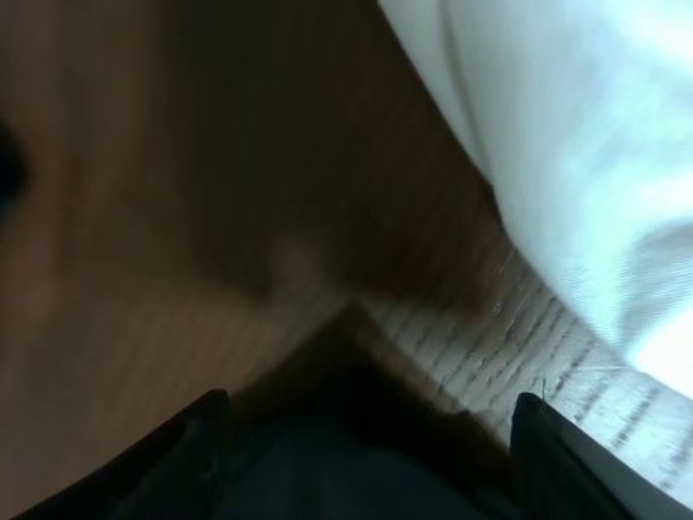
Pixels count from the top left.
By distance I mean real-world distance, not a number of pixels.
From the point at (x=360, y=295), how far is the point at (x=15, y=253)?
Estimated: 10.0 centimetres.
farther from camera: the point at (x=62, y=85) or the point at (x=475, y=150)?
I think the point at (x=62, y=85).
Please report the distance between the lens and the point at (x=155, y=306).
13.1 centimetres.
